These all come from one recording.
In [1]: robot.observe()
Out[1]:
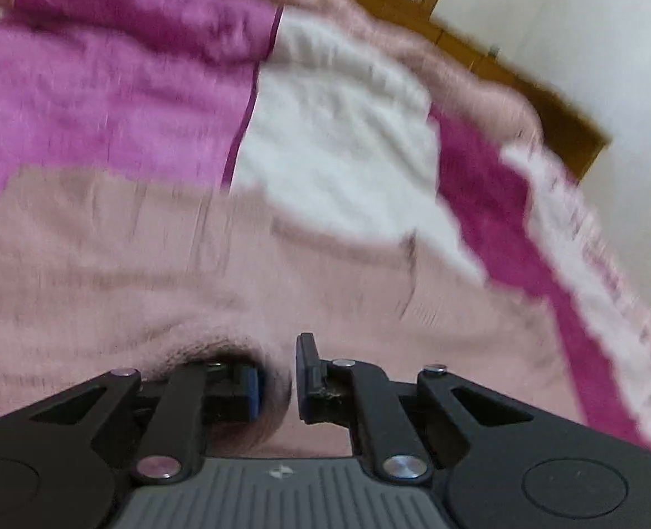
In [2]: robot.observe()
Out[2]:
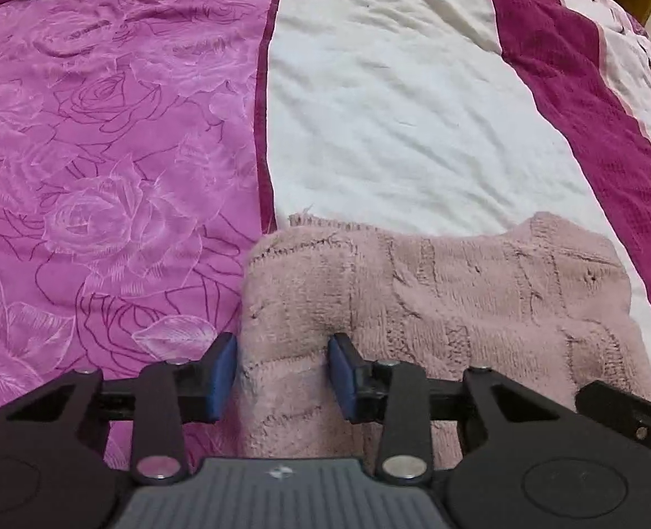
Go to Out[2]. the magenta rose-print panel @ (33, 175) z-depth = 0.210 m
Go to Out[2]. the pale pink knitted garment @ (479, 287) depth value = 0.184 m
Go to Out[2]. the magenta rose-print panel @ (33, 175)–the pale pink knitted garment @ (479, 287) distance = 0.262 m
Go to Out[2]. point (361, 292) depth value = 0.155 m
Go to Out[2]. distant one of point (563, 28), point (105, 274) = point (563, 28)
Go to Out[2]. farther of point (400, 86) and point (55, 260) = point (400, 86)
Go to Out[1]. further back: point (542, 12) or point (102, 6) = point (542, 12)
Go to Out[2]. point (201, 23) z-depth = 0.347 m
